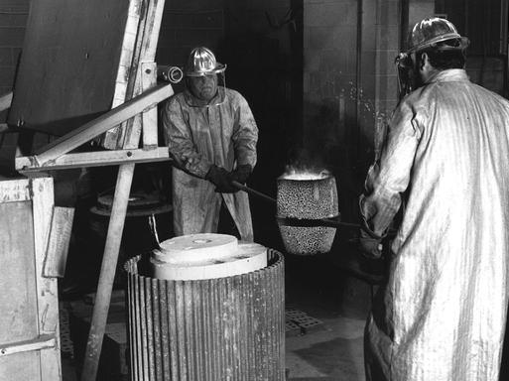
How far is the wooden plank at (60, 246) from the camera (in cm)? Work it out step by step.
Edge pixels: (64, 206), (52, 278)
True span ≈ 29.8 cm
Apparent span = √((64 − 52)² + (278 − 206)²) = 73 px
Focal length ≈ 830 px
Distance = focal length × true span ÷ apparent span = 830 × 29.8 ÷ 73 = 338.8 cm
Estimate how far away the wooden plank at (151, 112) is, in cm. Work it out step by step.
Edge pixels: (149, 60), (149, 148)
True span ≈ 39.6 cm
Apparent span = 148 − 60 = 88 px
Distance = focal length × true span ÷ apparent span = 830 × 39.6 ÷ 88 = 373.5 cm
